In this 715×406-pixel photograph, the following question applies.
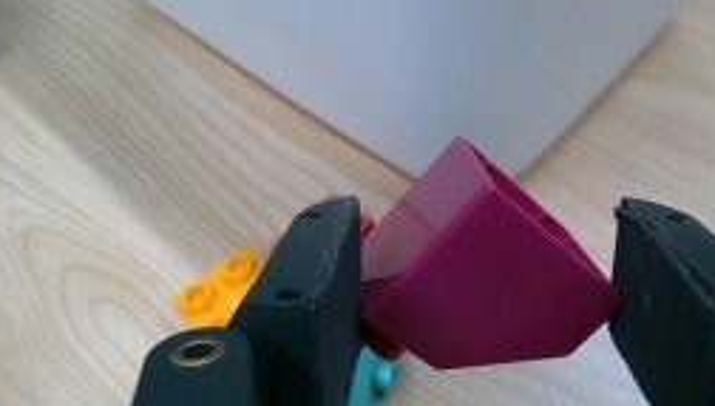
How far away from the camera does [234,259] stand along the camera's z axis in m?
0.22

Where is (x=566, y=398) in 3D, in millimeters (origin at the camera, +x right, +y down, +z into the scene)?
(67, 63, 188)

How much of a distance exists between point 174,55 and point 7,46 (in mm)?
96

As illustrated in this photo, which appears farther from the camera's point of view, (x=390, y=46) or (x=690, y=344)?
(x=390, y=46)

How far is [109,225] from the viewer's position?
26.4 centimetres

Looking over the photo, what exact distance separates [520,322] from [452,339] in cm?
1.1

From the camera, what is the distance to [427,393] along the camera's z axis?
19.8cm

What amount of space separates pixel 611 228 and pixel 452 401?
0.09m

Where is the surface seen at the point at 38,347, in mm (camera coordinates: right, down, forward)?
(-114, 53, 237)

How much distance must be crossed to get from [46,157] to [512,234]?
261mm

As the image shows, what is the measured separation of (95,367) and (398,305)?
17.2cm

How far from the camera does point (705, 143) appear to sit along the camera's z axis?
234mm

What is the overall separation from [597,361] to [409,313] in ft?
0.42

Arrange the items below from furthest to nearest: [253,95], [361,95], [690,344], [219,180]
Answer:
[253,95] → [219,180] → [361,95] → [690,344]

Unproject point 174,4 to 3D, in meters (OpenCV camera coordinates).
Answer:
(-0.081, -0.089, 0.294)

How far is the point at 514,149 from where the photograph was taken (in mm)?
211

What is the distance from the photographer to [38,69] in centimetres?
33.2

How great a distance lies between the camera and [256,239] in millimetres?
247

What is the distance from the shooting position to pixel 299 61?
235mm

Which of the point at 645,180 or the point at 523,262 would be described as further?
the point at 645,180

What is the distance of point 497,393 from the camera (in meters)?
0.19

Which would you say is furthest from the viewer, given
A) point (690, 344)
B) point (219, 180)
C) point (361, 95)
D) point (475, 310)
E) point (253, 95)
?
point (253, 95)

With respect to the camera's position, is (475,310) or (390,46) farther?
(390,46)
